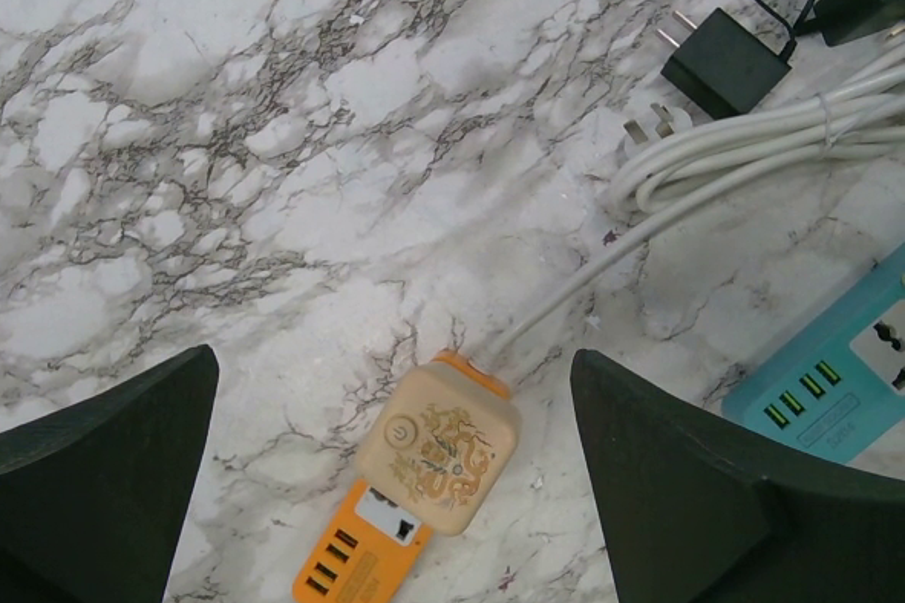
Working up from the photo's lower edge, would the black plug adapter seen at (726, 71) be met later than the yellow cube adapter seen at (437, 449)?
yes
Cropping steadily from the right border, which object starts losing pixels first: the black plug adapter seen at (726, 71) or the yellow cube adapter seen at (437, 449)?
the black plug adapter
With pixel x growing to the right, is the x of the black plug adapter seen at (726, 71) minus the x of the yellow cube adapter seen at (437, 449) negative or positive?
positive
